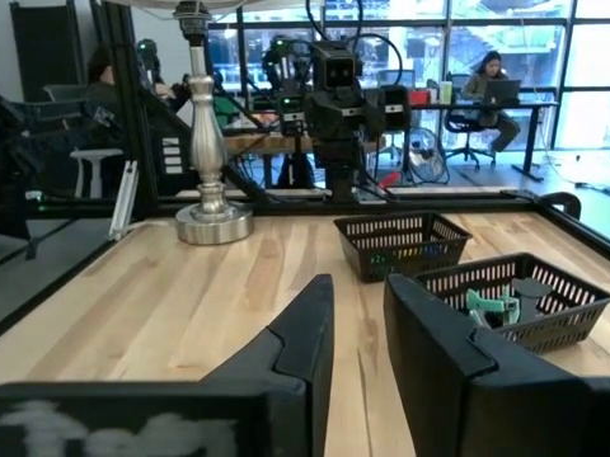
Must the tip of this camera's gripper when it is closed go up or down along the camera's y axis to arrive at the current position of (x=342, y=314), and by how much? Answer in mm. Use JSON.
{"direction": "down", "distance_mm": 75}

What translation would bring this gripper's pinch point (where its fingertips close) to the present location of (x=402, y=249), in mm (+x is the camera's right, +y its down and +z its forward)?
(103, 7, 392)

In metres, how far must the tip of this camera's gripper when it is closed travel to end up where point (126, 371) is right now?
0.337

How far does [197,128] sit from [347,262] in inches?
12.27

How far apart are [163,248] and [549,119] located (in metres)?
4.189

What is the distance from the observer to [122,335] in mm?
429

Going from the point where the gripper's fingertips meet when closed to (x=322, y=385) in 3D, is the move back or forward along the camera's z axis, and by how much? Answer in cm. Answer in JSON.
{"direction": "back", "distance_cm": 4.0}

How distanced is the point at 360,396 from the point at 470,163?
4.050 m

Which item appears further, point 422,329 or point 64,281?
point 64,281

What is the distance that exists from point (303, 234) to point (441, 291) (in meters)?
0.302

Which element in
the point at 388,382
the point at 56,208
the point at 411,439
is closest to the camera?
the point at 411,439

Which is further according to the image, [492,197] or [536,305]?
[492,197]

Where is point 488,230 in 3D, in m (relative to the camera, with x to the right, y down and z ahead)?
(0.305, 0.003, 0.669)

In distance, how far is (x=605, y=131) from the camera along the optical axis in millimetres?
3747

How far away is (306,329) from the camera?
0.076 meters

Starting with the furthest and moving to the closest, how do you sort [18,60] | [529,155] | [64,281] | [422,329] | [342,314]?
[529,155], [18,60], [64,281], [342,314], [422,329]

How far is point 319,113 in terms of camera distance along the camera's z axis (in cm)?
55.5

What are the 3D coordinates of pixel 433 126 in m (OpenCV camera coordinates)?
(1.196, -0.946, 3.766)

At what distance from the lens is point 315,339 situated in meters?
0.071

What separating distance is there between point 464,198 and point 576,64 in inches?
150.65

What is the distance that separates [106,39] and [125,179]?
8.84 inches

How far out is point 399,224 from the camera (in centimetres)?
60.6

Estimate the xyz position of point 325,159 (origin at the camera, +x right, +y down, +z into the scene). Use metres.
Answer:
(0.038, -0.121, 0.723)

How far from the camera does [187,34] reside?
1.945ft

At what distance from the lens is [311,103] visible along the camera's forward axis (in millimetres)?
562

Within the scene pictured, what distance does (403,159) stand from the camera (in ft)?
11.327

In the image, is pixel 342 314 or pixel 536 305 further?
pixel 342 314
